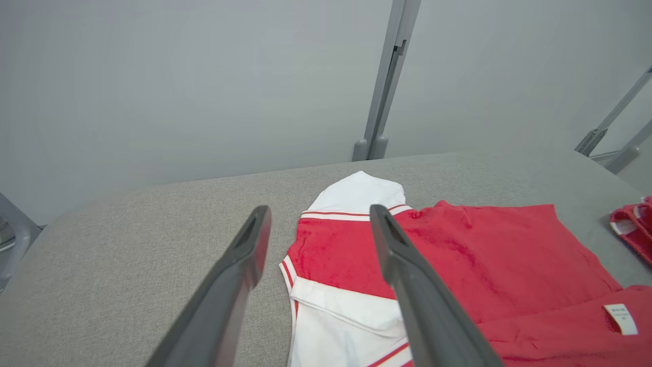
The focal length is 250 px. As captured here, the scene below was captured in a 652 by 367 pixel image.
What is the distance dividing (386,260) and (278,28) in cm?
52.2

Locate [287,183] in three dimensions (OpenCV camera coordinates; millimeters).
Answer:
(-63, 10, 420)

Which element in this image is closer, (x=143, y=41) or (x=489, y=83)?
(x=143, y=41)

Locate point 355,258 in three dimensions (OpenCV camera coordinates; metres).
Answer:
(0.037, 0.096, 0.298)

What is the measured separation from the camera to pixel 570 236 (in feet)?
1.13

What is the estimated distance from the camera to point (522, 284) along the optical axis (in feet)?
0.92

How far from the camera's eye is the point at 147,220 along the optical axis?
13.60 inches

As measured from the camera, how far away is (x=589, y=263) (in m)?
0.30

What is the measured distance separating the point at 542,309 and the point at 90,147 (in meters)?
0.83

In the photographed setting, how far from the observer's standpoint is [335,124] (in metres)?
0.65

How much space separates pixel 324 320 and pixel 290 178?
24.2 centimetres

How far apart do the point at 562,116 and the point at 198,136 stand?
1168 millimetres

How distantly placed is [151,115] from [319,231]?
0.47m

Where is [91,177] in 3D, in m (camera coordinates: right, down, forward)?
(-0.562, 0.000, 0.588)

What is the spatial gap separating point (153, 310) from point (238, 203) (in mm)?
166

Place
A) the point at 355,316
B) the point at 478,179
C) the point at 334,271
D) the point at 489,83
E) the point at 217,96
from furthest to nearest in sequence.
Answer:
the point at 489,83
the point at 217,96
the point at 478,179
the point at 334,271
the point at 355,316

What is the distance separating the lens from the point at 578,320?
24.6cm

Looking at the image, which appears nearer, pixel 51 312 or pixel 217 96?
pixel 51 312

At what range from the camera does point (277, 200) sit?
385 millimetres

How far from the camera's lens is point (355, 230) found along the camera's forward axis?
0.33 metres

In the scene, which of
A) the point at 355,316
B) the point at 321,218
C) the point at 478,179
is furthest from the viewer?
the point at 478,179

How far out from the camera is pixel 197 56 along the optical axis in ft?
1.57

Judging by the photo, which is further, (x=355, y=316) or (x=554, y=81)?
(x=554, y=81)
